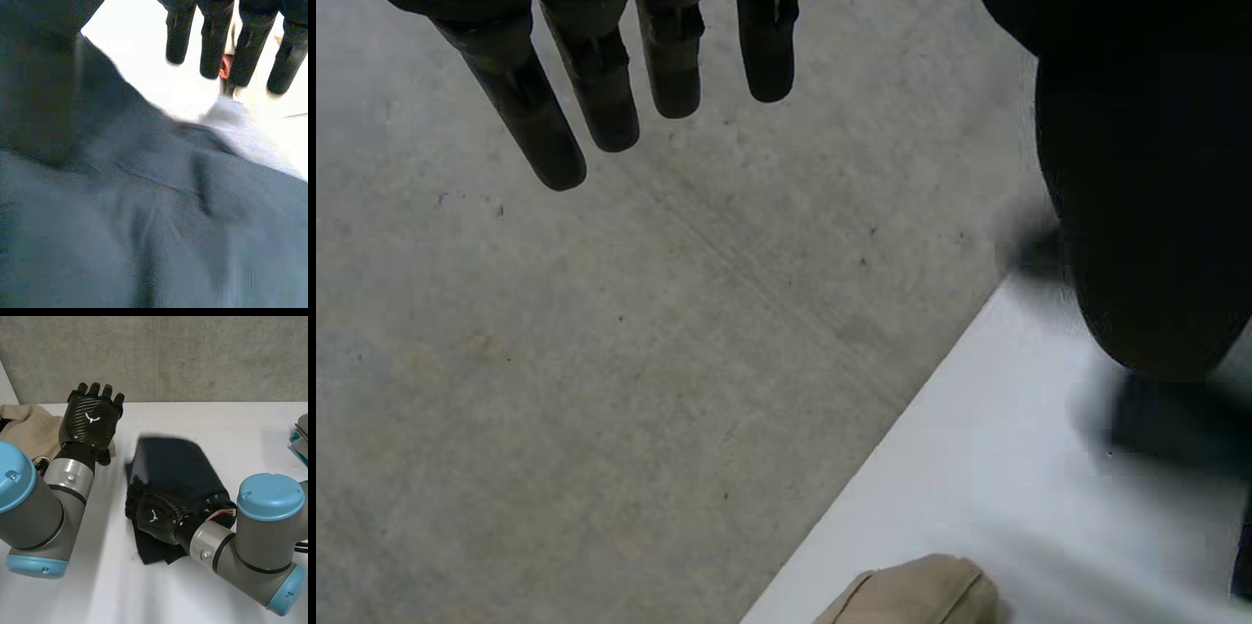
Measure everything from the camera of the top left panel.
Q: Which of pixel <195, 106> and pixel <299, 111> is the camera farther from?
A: Pixel <299, 111>, I'd say.
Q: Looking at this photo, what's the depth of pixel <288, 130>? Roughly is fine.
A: It's 802 mm away.
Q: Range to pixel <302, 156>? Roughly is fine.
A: It's 722 mm away.
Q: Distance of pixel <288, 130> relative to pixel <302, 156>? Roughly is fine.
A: Close to 117 mm.
